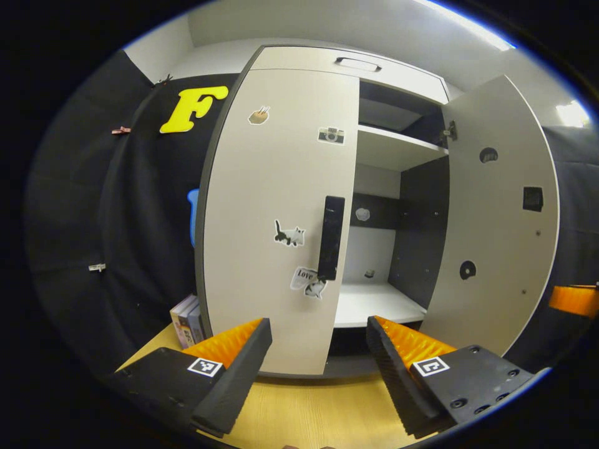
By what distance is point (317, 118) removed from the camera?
0.320 meters

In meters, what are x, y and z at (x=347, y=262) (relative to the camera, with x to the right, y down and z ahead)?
(0.155, 0.143, 0.628)

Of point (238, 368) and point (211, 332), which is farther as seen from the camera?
point (211, 332)

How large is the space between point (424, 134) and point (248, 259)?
580mm

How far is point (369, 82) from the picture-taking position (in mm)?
322

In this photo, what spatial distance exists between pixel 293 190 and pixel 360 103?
376 millimetres

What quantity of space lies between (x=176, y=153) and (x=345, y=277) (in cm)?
87.5

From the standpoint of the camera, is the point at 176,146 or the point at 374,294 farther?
the point at 176,146

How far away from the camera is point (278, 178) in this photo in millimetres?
325

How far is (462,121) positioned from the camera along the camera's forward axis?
10.53 inches

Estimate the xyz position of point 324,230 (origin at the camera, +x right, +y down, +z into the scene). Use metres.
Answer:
(0.037, 0.010, 0.295)

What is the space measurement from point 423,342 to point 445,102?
1.894 ft

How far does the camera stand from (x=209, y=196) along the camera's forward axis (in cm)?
32.4

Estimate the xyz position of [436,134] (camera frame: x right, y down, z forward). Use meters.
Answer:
(0.348, -0.272, 0.378)

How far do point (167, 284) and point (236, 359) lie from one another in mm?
875

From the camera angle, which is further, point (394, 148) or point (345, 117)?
point (394, 148)

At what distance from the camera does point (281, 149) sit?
12.70 inches

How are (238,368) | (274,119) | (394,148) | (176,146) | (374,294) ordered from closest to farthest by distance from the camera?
(238,368) → (274,119) → (394,148) → (374,294) → (176,146)

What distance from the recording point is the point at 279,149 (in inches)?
12.70

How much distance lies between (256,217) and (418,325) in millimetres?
497

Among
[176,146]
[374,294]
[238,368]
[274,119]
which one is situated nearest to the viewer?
[238,368]

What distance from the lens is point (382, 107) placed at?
0.432 meters

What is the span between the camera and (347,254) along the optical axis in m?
0.626
